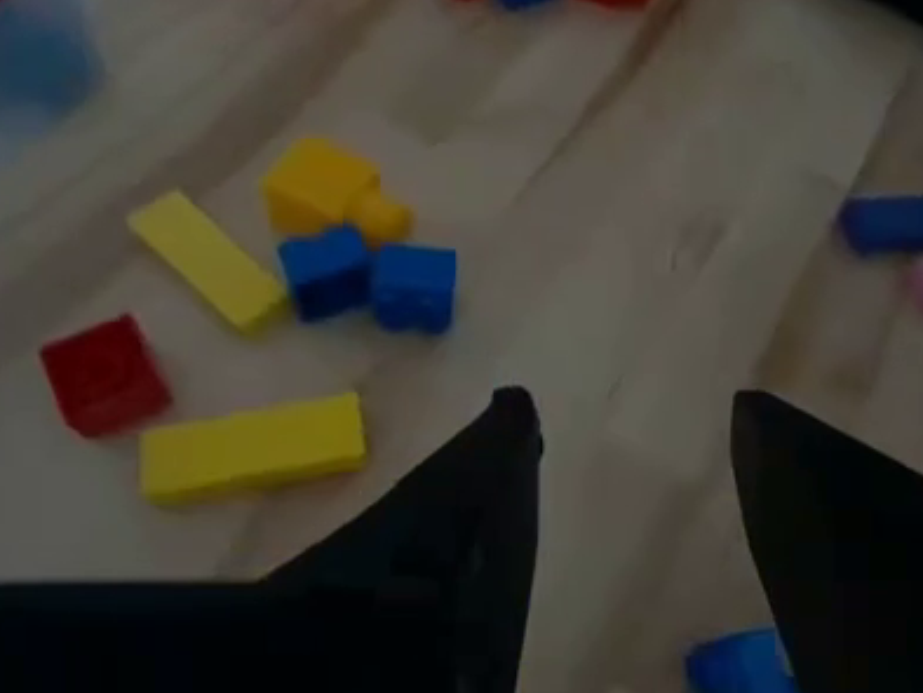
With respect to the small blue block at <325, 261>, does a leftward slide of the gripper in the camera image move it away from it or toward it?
toward it
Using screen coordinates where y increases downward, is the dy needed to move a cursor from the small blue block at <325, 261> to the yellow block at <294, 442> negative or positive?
positive
